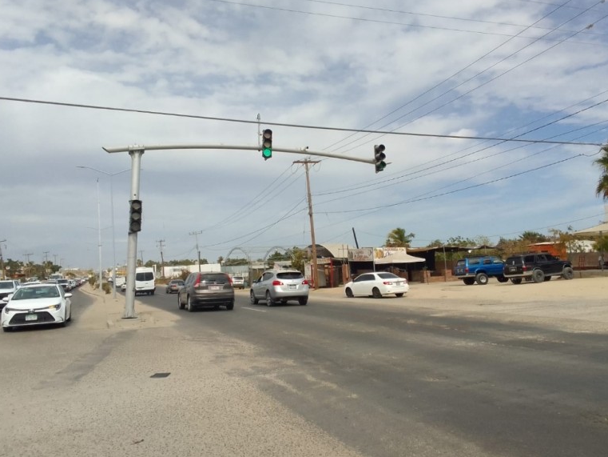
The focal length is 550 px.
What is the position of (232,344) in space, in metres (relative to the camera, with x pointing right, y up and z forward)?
(-1.71, -2.78, 13.11)

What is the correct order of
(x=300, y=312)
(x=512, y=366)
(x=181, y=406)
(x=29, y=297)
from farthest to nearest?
(x=300, y=312) > (x=29, y=297) > (x=512, y=366) > (x=181, y=406)

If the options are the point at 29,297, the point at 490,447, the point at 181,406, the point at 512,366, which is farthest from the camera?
the point at 29,297

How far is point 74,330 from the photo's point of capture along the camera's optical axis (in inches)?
670

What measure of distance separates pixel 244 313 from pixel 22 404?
14920mm

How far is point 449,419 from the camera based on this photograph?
623 cm

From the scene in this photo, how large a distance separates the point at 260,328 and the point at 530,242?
5282 centimetres

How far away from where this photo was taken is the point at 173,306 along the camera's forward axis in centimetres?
2960

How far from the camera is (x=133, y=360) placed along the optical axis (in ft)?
36.3

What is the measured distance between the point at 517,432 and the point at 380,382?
9.42 feet

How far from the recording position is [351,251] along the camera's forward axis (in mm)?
50261

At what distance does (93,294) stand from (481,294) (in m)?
39.1

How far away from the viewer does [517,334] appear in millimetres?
12661

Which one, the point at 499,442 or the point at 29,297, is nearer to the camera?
the point at 499,442

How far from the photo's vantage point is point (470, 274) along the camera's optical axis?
36418mm

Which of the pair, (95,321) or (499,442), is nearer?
(499,442)

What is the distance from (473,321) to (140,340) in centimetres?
922

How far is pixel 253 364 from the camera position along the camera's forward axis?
10.3 m

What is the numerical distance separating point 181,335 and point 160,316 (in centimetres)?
742

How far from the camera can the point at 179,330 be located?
16414mm

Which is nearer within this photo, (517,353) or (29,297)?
(517,353)

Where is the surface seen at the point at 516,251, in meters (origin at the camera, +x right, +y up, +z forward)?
(20.63, -2.26, 52.97)

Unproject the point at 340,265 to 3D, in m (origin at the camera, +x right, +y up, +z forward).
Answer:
(3.71, -3.71, 54.99)
